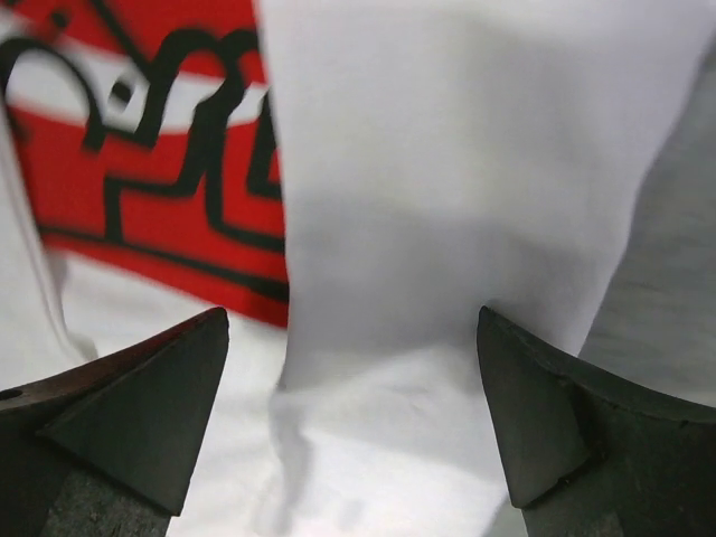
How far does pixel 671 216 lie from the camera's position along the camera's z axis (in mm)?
125

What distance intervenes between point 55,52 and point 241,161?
0.222 ft

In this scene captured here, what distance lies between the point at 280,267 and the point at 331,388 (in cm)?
5.3

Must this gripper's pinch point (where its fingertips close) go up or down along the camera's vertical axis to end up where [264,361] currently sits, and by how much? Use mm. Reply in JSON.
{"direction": "down", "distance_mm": 20}

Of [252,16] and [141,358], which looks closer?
[141,358]

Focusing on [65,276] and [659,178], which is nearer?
[659,178]

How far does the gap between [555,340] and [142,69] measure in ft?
0.521

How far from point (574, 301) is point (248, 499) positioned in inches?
7.10

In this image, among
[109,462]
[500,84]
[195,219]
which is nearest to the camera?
[109,462]

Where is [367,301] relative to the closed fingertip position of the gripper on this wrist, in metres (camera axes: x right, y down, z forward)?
(0.005, -0.006, 0.004)

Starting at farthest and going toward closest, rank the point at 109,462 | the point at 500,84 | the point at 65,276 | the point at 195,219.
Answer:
the point at 65,276, the point at 195,219, the point at 500,84, the point at 109,462

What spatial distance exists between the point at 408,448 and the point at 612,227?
0.370ft

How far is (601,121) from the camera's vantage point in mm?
119

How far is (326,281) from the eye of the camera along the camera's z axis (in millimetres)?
153

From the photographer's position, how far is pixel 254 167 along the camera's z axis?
14.1 cm

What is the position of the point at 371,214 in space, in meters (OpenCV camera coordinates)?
(0.002, -0.017, 0.142)

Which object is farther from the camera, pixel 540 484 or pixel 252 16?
pixel 252 16

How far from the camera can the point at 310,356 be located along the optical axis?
0.167 m

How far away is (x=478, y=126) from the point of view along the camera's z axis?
127mm

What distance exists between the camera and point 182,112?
138mm

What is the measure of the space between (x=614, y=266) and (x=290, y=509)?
0.180m

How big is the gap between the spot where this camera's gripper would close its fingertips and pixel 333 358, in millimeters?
24

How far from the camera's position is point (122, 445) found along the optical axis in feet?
0.284

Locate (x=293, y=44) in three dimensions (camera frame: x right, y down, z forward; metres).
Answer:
(-0.021, -0.063, 0.124)

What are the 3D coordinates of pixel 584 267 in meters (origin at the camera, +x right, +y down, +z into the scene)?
(0.068, 0.001, 0.137)

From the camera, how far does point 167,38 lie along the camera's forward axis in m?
0.129

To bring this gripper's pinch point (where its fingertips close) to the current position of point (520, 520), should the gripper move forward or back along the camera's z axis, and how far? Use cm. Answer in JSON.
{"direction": "back", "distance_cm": 4.2}
